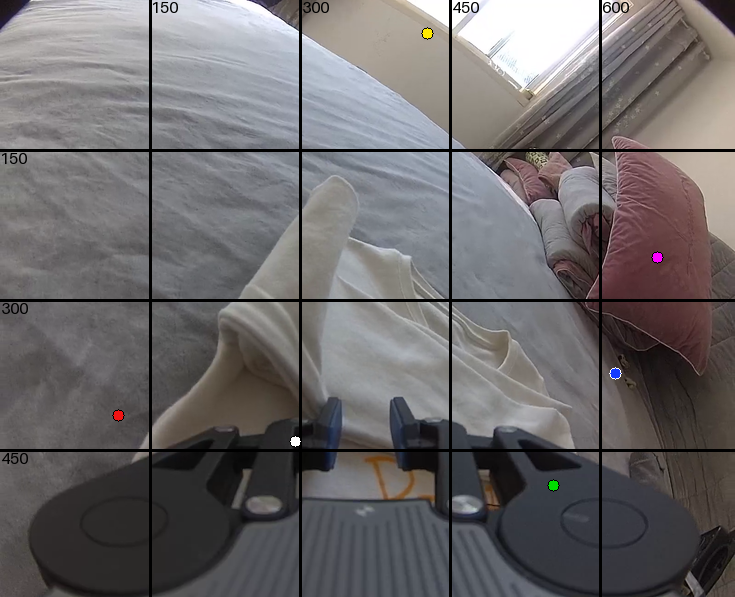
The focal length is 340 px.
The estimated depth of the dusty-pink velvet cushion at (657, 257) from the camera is 57.3 centimetres.
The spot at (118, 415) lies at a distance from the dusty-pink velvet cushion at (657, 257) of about 92.8 centimetres.
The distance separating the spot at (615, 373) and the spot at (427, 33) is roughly 218.6 centimetres.
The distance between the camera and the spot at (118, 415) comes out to 11.1 centimetres.
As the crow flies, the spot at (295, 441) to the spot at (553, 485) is 6.8 centimetres.
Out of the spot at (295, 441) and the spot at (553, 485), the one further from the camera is the spot at (295, 441).
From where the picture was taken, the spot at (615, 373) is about 67.1 centimetres away.
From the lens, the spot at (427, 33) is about 158.2 centimetres away.
